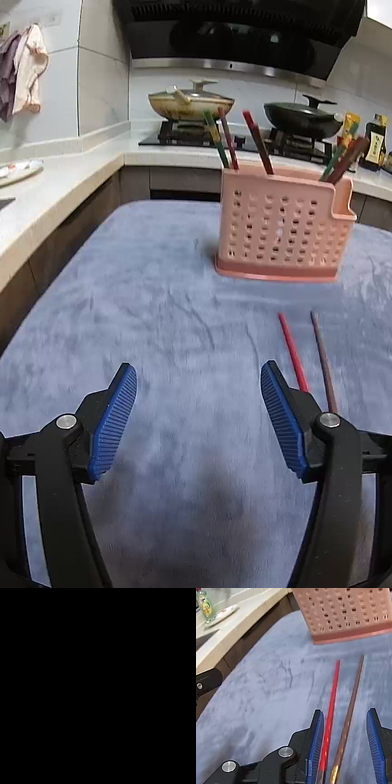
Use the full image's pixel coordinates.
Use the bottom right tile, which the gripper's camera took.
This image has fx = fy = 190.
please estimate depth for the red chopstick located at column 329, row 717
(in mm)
~240 mm

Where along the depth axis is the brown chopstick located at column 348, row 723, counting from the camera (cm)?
~22.2 cm

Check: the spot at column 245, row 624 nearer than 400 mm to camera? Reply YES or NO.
NO

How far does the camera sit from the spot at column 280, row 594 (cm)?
~77.1 cm

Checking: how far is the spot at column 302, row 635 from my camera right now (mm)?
~468 mm

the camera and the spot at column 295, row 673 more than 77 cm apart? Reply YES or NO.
NO

